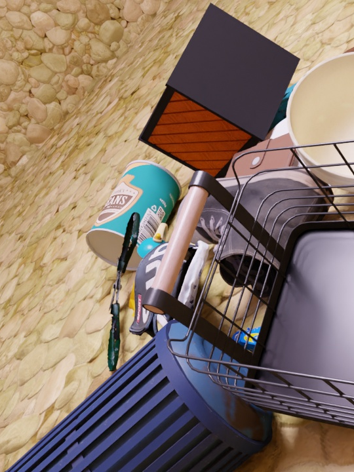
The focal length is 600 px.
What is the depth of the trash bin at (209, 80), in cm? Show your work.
Edges: (259, 33), (187, 166)
Actual size parallel to the image plane: about 21.4 cm
Size in the image = sqrt((259 - 187)^2 + (166 - 33)^2) = 151 px
Distance = focal length * actual size / size in the image = 600 * 21.4 / 151 = 85.0 cm
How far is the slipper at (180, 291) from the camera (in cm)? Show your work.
Edges: (167, 242), (140, 335)
Actual size parallel to the image plane: about 10.4 cm
Size in the image = sqrt((167 - 140)^2 + (335 - 242)^2) = 97 px
Distance = focal length * actual size / size in the image = 600 * 10.4 / 97 = 64.3 cm
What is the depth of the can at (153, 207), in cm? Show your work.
Edges: (162, 166), (106, 262)
Actual size parallel to the image plane: about 17.5 cm
Size in the image = sqrt((162 - 106)^2 + (262 - 166)^2) = 111 px
Distance = focal length * actual size / size in the image = 600 * 17.5 / 111 = 94.6 cm
